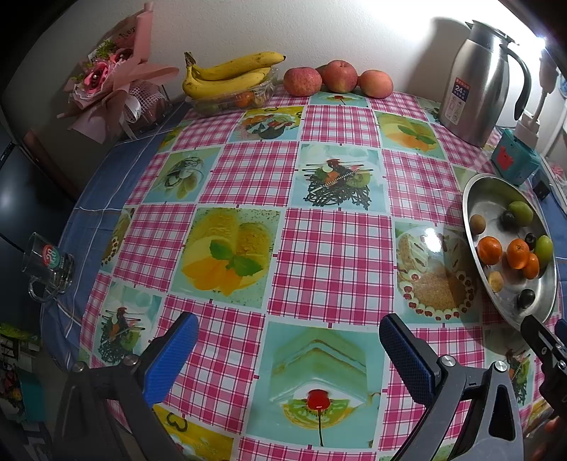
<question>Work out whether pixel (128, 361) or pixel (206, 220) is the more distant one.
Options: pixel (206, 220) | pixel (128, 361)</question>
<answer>pixel (206, 220)</answer>
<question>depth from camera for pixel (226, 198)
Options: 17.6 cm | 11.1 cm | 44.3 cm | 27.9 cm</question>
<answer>27.9 cm</answer>
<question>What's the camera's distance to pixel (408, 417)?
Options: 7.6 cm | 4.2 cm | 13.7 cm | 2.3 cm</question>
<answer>13.7 cm</answer>
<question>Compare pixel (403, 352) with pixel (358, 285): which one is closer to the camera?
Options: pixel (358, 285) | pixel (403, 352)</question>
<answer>pixel (403, 352)</answer>
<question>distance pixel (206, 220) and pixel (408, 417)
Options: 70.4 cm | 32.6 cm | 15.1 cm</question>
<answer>32.6 cm</answer>
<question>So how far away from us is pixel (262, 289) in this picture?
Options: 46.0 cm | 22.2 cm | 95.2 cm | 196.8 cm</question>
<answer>22.2 cm</answer>
